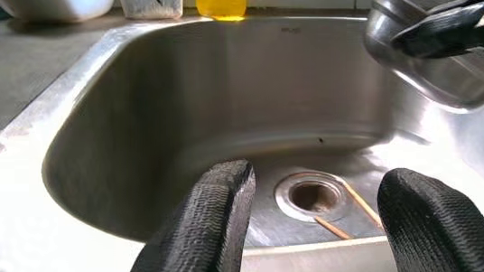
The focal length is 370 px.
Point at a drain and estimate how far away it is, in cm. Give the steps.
Location: (305, 194)
Edge pixels: (275, 196), (348, 196)
Size in pixels = 348 - 275 = 73 px
Physical size ≈ 9.7 cm
Distance from the camera = focal length · physical size / size in pixels = 370 · 9.7 / 73 = 49.2 cm
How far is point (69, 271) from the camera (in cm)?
11.0
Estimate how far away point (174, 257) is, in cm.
6.1
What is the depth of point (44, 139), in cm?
18.3
